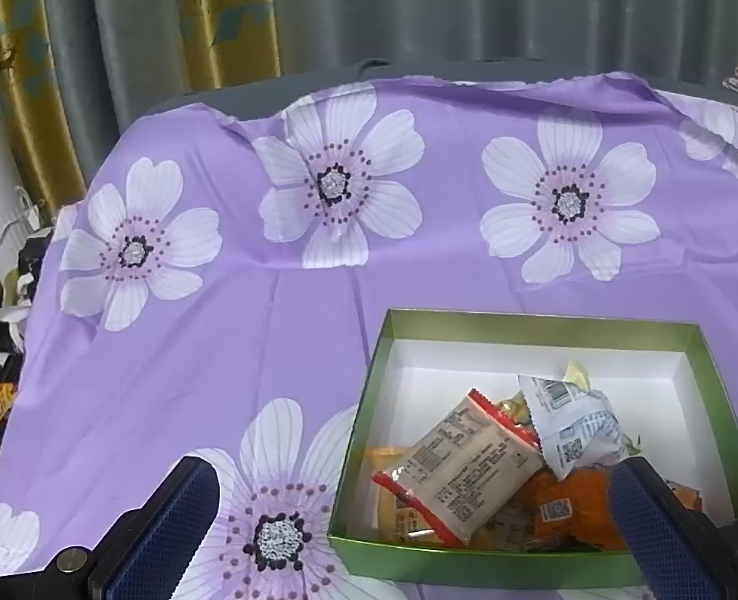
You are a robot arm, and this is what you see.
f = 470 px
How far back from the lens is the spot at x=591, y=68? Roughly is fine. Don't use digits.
Eight hundred sixty millimetres

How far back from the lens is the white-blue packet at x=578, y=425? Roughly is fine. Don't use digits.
Two hundred forty-five millimetres

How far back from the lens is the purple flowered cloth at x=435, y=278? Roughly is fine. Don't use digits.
Five hundred thirty-eight millimetres

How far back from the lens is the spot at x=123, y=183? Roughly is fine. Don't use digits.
Five hundred seventy-two millimetres

